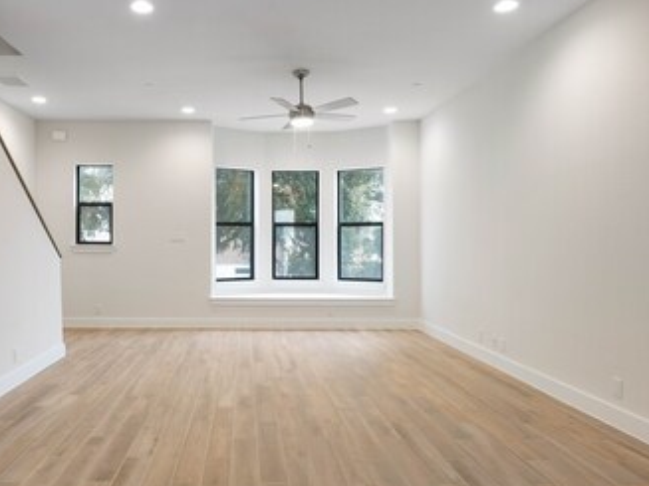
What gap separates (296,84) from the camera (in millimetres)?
5287

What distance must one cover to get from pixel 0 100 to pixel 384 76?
14.5ft

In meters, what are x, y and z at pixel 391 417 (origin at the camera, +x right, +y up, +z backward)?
(0.41, -1.17, -3.54)

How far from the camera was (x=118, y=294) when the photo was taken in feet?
21.6

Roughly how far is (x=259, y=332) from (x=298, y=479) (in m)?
4.31

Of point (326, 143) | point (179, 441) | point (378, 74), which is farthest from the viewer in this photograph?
point (326, 143)

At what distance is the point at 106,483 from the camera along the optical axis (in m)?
2.29

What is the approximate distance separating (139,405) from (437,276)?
4258 millimetres

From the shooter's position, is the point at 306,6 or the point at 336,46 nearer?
the point at 306,6

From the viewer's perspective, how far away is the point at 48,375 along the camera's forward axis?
409 centimetres

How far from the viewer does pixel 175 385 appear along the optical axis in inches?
158

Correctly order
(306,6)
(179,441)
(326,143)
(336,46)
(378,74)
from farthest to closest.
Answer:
(326,143) → (378,74) → (336,46) → (306,6) → (179,441)

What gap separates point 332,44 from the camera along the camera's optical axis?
14.0 feet

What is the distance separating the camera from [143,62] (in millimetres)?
4390

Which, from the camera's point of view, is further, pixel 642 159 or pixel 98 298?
pixel 98 298

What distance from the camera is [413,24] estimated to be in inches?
157

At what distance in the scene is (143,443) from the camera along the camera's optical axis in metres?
2.81

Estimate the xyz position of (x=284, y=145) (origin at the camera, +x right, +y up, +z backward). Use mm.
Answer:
(-698, 1546, -7910)

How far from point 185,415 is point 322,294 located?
4.60 meters

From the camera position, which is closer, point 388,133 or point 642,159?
point 642,159

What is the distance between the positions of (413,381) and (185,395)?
1.95 metres

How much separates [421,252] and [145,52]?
457 centimetres

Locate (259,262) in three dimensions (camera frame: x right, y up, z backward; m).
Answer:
(-1.11, -0.31, -7.90)
